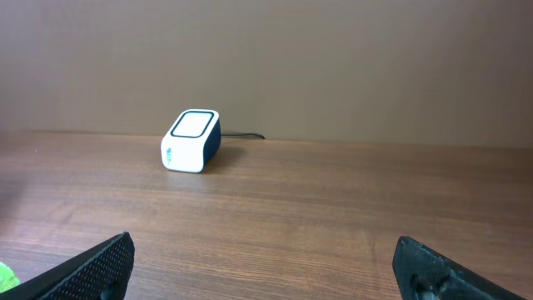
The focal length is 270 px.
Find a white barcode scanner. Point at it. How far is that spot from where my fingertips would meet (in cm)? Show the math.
Where the fingertips would meet: pixel (263, 248), depth ≈ 9.5 cm
White barcode scanner: pixel (191, 140), depth ≈ 50.0 cm
Ahead = object depth - fingertip depth = 50.0 - 9.5 = 40.5 cm
Right of the fingertips ≈ -13.3 cm
Down from the fingertips ≈ -5.1 cm
Straight-line distance = √(ahead² + right² + down²) = √(40.5² + (-13.3)² + (-5.1)²) = 42.9 cm
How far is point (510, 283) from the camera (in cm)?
27.8
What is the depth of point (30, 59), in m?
0.66
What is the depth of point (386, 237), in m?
0.34
